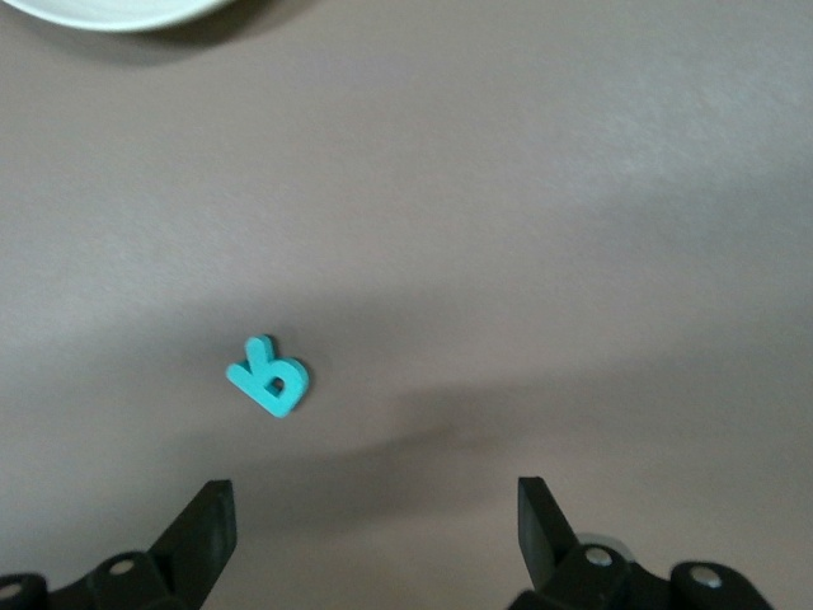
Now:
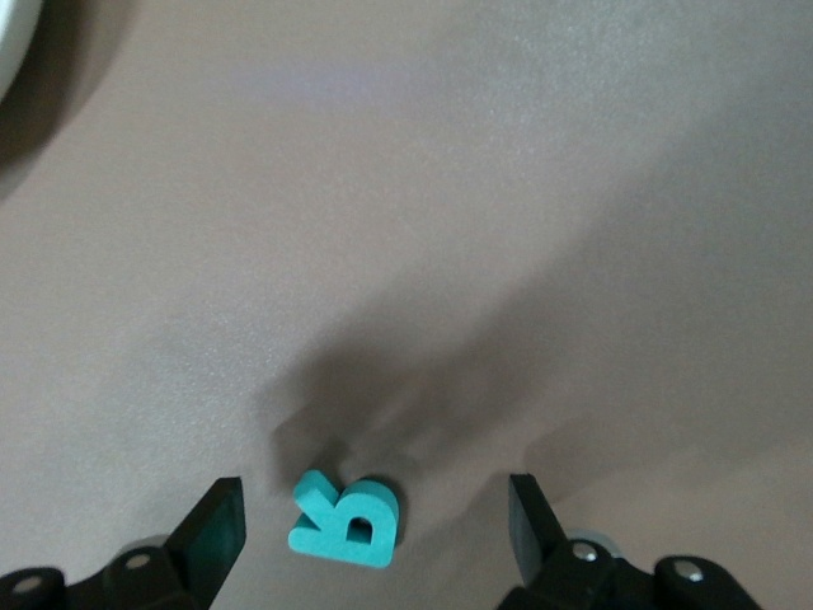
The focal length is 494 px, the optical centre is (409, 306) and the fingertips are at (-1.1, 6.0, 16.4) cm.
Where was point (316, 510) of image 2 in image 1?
[255, 360]
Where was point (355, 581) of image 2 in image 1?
[256, 417]
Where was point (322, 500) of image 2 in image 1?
[262, 355]
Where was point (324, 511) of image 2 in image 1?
[260, 363]
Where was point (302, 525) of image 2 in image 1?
[241, 365]
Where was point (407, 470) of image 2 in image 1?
[323, 366]
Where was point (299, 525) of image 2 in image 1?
[239, 363]
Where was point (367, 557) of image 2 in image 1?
[271, 405]
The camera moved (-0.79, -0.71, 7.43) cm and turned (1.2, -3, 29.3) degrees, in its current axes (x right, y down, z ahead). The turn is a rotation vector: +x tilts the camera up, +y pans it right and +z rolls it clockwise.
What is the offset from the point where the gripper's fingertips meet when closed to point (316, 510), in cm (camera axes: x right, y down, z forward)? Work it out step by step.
Same point in image 1: (255, 360)
Lens distortion: small
Without the rotation = (255, 360) rotated by (-1.2, 3, -29.3) degrees = (329, 431)
Disparity in y = 431 - 510 = -79 px
Pixels from centre = 431 - 306 = 125 px
Depth = (focal length * move down - pixels from centre * move ahead) / disparity = (494 * (-0.71) - 125 * 7.43) / (-79) = (-350.74 - 928.75) / (-79) = -1279.49 / (-79) = 16.2 cm
Right of the camera = (x - centre x) * depth / focal length = (316 - 409) * 16.2 / 494 = -3.0 cm
Down from the camera = (y - centre y) * depth / focal length = (510 - 306) * 16.2 / 494 = 6.7 cm
From the fingertips = (right, down, depth) - fingertips = (-3.0, 6.7, 16.2) - (-1.1, 6.0, 16.4) = (-1.9, 0.7, -0.2) cm
Between the fingers? maybe
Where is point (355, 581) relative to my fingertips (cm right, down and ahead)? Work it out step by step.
Same point in image 1: (256, 417)
Lens distortion: small
Without the rotation = (256, 417) rotated by (-1.2, 3, -29.3) degrees = (358, 480)
Disparity in y = 480 - 581 = -101 px
Pixels from centre = 480 - 306 = 174 px
Depth = (focal length * move down - pixels from centre * move ahead) / disparity = (494 * (-0.71) - 174 * 7.43) / (-101) = (-350.74 - 1292.82) / (-101) = -1643.56 / (-101) = 16.3 cm
Right of the camera = (x - centre x) * depth / focal length = (355 - 409) * 16.3 / 494 = -1.8 cm
Down from the camera = (y - centre y) * depth / focal length = (581 - 306) * 16.3 / 494 = 9.1 cm
From the fingertips = (right, down, depth) - fingertips = (-1.8, 9.1, 16.3) - (-1.1, 6.0, 16.4) = (-0.7, 3.1, -0.1) cm
Between the fingers? no
